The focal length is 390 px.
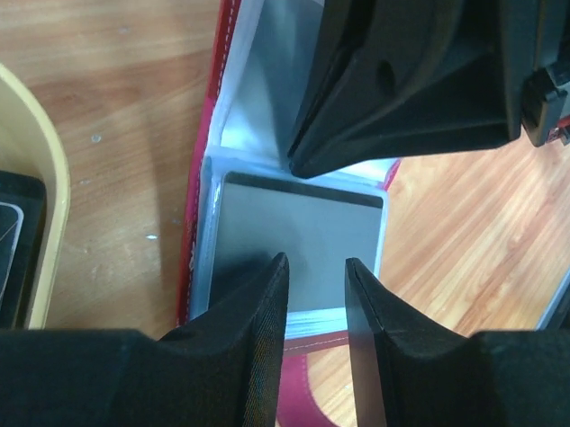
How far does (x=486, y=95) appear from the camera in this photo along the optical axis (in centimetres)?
10.4

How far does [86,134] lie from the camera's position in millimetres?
144

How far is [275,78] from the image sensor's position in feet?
0.481

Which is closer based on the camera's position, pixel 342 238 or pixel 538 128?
pixel 538 128

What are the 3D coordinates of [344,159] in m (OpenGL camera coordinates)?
(0.021, 0.019, -0.137)

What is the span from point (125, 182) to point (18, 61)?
5.0cm

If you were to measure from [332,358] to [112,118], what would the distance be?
0.143 metres

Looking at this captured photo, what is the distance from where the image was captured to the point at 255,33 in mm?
138

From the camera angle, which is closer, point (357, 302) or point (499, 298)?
point (357, 302)

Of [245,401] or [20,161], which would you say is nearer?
[245,401]

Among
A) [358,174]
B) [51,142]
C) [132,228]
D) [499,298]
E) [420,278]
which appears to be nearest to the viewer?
[51,142]

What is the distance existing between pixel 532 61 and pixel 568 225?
39.3cm

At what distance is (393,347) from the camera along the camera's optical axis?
62mm

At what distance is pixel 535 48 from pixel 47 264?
0.370 feet

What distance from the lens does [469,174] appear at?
28.0 cm

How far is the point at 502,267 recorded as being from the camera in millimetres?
291

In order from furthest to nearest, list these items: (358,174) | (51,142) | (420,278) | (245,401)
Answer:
(420,278), (358,174), (51,142), (245,401)

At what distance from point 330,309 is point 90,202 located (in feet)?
0.338

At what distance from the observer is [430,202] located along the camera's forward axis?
0.817 ft

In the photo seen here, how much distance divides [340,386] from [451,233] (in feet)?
0.432

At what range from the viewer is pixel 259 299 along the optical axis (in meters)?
0.098

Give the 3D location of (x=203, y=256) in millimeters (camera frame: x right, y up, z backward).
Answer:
(-28, -15, -137)

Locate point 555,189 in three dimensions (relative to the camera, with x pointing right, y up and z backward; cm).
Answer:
(27.2, 2.5, -36.7)
